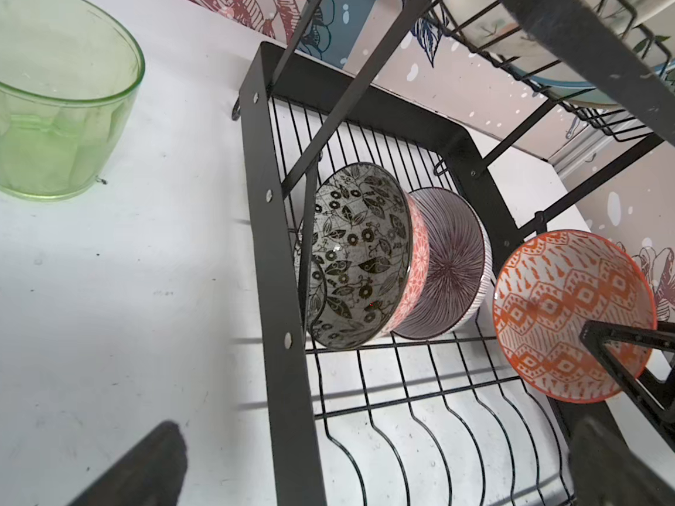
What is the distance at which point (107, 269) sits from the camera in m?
0.257

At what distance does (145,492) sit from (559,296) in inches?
12.57

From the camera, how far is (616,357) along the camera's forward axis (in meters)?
0.276

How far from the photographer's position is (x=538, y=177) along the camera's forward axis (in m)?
0.737

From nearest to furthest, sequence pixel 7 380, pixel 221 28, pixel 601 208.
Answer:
1. pixel 7 380
2. pixel 221 28
3. pixel 601 208

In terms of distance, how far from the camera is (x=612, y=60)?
0.469 feet

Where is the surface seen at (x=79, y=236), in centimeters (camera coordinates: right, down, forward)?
(-15.6, -1.1, 25.9)

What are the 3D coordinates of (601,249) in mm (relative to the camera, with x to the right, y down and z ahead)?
(199, -3, 280)

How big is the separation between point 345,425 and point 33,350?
7.17 inches

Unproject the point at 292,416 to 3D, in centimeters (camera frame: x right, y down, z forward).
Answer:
(-2.1, 7.6, 21.3)

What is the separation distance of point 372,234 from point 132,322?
0.549 feet

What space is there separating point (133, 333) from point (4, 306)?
2.38 inches

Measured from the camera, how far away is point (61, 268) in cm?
24.5

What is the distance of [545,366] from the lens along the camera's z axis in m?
0.309

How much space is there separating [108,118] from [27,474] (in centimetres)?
15.9

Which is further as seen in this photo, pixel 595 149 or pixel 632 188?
pixel 595 149

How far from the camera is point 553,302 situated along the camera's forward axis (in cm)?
32.0

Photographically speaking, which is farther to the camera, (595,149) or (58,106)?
(595,149)

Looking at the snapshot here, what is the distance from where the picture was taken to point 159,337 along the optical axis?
25.3 centimetres

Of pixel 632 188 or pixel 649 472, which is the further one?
pixel 632 188

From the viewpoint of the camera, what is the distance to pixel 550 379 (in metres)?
0.299

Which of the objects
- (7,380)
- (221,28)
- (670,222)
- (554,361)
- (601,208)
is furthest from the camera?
(601,208)

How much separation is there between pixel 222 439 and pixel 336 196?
0.164 metres
